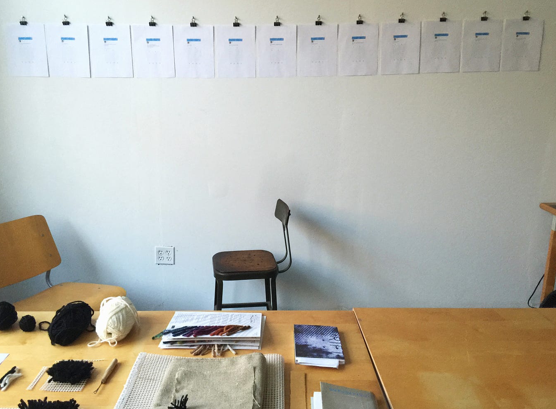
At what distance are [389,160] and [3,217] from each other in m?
2.39

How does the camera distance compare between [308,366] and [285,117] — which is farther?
[285,117]

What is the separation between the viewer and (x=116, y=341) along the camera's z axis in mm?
1156

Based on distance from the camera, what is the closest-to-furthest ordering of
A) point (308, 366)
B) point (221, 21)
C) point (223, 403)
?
point (223, 403) < point (308, 366) < point (221, 21)

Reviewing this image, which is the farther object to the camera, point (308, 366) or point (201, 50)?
point (201, 50)

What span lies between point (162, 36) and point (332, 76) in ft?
3.23

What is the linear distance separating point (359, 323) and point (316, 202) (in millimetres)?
1179

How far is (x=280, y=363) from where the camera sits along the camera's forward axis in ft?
3.42

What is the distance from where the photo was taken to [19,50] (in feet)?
7.29

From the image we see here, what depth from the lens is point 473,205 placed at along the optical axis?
235cm

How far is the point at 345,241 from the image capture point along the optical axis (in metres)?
2.40

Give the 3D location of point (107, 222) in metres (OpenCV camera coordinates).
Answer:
(-1.05, 0.11, 2.41)

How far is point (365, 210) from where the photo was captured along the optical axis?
237cm

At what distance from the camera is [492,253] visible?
2.40m

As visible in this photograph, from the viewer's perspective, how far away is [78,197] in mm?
2379

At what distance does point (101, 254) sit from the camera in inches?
95.8

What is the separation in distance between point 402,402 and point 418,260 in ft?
5.33

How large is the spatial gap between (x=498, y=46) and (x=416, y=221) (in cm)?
106

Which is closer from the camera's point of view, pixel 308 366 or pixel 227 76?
pixel 308 366

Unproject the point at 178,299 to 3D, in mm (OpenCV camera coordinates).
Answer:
(-634, 604, 2478)

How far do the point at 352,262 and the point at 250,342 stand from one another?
1.39 metres

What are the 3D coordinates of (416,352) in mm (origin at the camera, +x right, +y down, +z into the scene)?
(383, 408, 1086)

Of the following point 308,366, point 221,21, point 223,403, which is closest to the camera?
point 223,403
